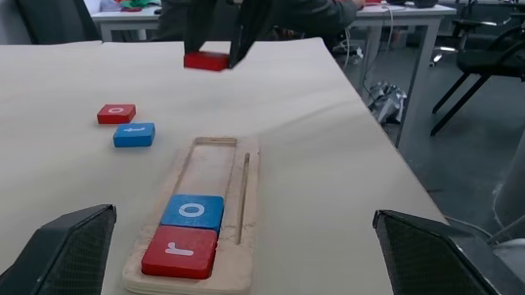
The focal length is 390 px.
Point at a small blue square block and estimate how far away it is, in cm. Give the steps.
Pixel: (186, 209)
Opposite edges: (166, 208), (222, 214)
Size in the image = sqrt((222 - 166)^2 + (214 - 208)^2) = 56 px
Physical size: about 3.0 cm
Distance from the camera = focal length * physical size / size in the image = 390 * 3.0 / 56 = 20.9 cm
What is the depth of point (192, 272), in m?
0.166
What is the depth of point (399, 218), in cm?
9.1
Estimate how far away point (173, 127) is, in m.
0.339
